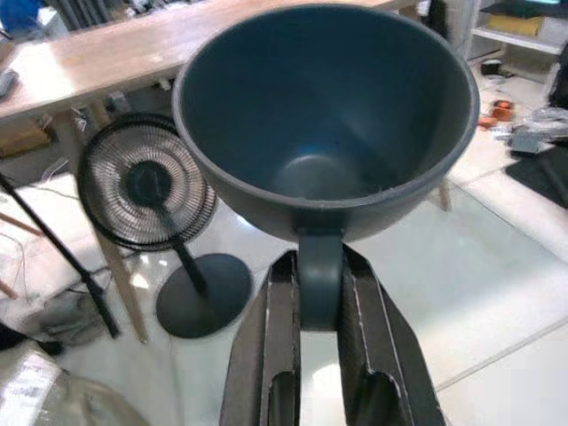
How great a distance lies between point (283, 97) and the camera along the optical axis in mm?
157

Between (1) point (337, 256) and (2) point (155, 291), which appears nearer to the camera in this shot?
(1) point (337, 256)

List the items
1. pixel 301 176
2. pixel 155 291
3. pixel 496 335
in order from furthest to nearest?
pixel 155 291
pixel 496 335
pixel 301 176

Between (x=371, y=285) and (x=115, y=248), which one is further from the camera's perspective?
(x=115, y=248)

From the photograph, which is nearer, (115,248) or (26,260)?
(115,248)

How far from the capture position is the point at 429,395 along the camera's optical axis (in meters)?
0.066

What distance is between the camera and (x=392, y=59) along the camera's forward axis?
0.132 m

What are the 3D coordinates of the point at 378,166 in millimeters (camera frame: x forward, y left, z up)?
(159, -40, 20)

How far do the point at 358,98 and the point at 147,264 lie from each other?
1185mm

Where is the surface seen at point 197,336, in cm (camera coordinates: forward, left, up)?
(93.0, 23.2, -32.1)

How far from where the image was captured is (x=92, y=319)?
1.013 meters

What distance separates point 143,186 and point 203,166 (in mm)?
743

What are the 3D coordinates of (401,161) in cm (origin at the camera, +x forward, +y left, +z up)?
(15.6, -4.9, 2.2)

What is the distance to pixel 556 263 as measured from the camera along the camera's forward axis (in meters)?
0.931

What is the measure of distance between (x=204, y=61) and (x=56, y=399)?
2.065 ft

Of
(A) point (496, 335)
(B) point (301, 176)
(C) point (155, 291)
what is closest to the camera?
(B) point (301, 176)

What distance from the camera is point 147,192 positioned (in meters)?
0.789

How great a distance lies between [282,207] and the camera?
9.3 centimetres

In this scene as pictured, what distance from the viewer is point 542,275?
2.994ft

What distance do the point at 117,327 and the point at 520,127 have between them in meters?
1.631

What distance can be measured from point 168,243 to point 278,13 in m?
0.742

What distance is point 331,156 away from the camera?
0.165 meters

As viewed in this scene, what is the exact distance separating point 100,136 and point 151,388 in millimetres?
585
